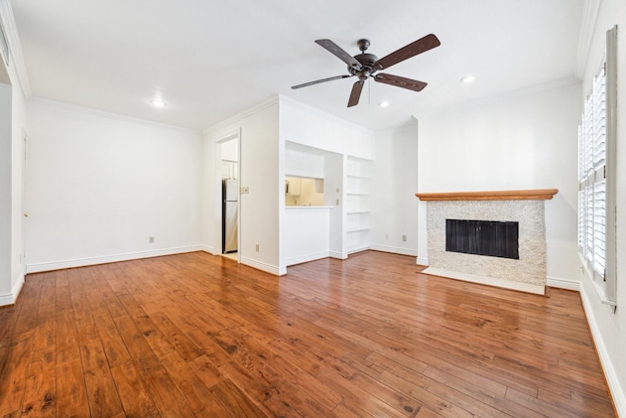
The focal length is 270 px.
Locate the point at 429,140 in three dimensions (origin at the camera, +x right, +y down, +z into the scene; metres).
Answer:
(1.95, -1.15, 4.47)

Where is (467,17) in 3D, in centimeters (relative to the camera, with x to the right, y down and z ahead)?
(129, -160, 222)

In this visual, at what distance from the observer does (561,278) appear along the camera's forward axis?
3.37 m

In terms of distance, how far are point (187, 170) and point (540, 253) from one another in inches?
243

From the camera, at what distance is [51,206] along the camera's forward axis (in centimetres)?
414

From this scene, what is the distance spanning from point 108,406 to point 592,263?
10.9 feet

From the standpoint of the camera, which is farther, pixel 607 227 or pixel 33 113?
pixel 33 113

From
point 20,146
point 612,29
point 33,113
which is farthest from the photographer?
point 33,113

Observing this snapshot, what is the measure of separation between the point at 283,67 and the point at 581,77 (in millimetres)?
3514

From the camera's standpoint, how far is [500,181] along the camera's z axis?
380 cm

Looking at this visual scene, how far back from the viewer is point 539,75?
3.24 m

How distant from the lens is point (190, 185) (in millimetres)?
5696

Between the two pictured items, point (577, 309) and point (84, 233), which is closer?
point (577, 309)

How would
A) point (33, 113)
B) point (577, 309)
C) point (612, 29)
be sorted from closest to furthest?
1. point (612, 29)
2. point (577, 309)
3. point (33, 113)

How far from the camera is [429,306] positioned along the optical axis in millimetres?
2795

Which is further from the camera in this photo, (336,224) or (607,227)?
(336,224)

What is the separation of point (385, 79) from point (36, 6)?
3007 millimetres

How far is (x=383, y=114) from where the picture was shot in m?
4.67

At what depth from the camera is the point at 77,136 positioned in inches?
171

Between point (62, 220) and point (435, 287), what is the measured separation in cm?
567

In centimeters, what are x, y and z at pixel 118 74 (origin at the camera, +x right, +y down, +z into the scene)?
(-237, -163, 325)

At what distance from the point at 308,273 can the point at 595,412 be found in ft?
10.2

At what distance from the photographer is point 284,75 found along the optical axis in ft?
10.6
